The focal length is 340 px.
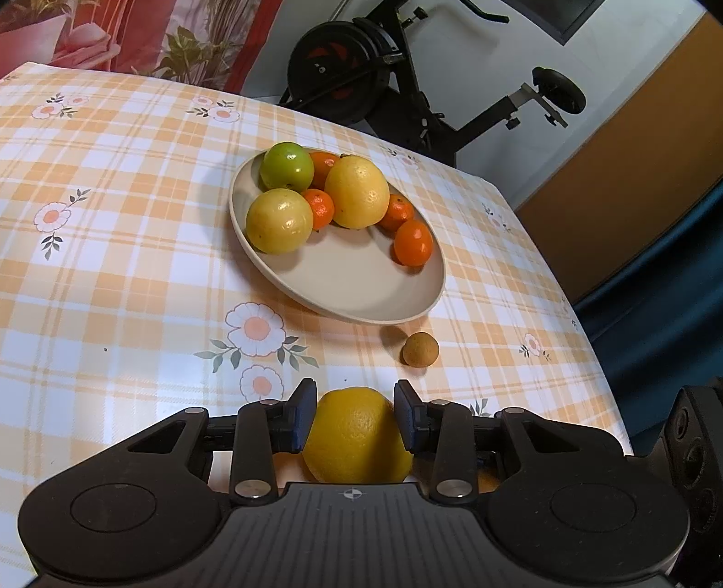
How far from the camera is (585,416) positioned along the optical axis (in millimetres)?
344

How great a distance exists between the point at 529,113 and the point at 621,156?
0.65m

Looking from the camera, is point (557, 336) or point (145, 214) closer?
point (145, 214)

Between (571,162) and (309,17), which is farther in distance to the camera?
(309,17)

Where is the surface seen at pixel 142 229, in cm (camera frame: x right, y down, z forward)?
(-15.1, -4.6, 19.9)

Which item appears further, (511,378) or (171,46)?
(171,46)

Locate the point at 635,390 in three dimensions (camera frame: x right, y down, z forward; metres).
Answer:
(0.565, 0.190, 0.513)

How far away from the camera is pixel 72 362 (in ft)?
0.43

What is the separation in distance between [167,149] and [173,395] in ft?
0.72

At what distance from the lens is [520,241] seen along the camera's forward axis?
0.52m

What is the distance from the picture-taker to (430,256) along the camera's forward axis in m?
0.32

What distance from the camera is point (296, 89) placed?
125.9 centimetres

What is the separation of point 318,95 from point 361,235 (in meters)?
1.20

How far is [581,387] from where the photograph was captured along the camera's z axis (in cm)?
37.3

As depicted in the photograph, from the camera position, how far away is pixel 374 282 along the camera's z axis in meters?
0.28

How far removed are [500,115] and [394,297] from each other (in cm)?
101.0

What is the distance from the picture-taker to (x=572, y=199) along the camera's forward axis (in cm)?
73.7

